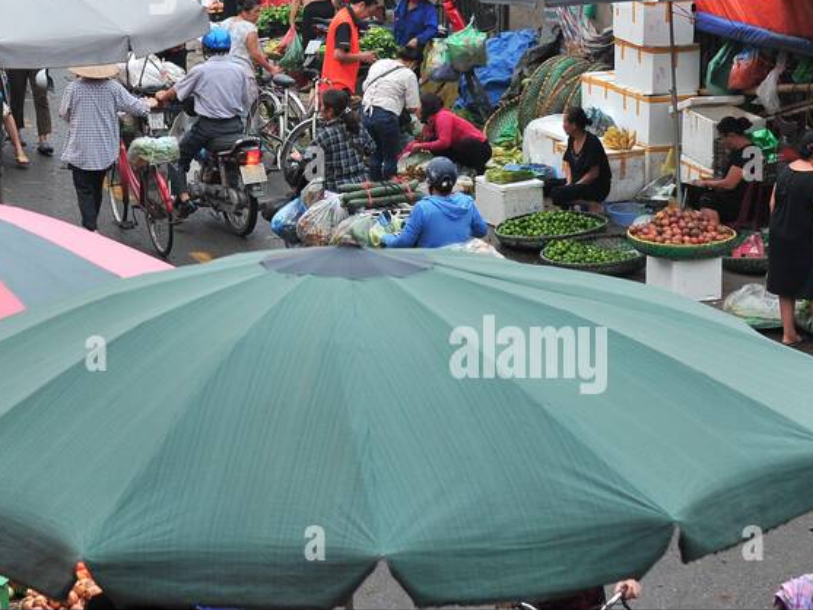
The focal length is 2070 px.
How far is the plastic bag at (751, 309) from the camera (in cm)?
1230.5
